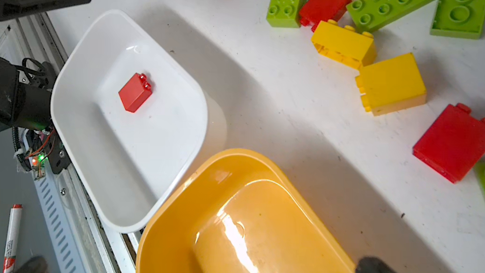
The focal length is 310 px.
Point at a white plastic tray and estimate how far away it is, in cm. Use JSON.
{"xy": [134, 152], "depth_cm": 40.4}
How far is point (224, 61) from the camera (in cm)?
36.8
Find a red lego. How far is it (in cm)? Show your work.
Pixel: (451, 147)
Edge pixels: (433, 168), (474, 119)
Apparent size = sqrt((474 - 433)^2 + (168 - 119)^2) = 64 px
True size: about 4.0 cm
Depth = focal length * true size / apparent size = 310 * 4.0 / 64 = 19.4 cm
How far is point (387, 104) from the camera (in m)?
0.241
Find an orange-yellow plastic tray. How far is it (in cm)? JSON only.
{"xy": [246, 271], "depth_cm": 28.9}
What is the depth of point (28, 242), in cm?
47.2
